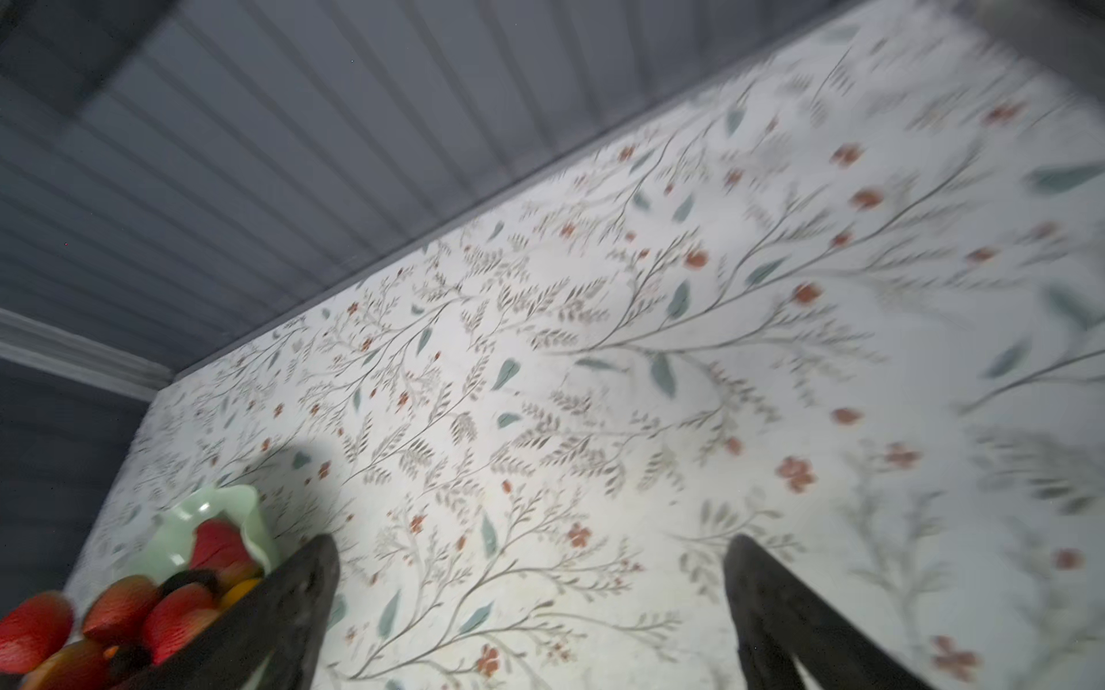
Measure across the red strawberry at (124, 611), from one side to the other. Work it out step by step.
Physical size ≈ 3.8 cm
Edge pixels: (98, 597), (142, 621)
Size in the image = √((142 − 98)² + (621 − 597)²) = 50 px
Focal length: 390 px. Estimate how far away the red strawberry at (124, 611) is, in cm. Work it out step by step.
Distance = focal length × physical size / size in the image = 390 × 3.8 / 50 = 29.6 cm
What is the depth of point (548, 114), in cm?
41.4
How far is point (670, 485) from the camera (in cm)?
23.3
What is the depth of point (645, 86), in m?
0.40
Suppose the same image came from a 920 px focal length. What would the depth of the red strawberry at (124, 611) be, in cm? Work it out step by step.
Distance = focal length × physical size / size in the image = 920 × 3.8 / 50 = 69.9 cm
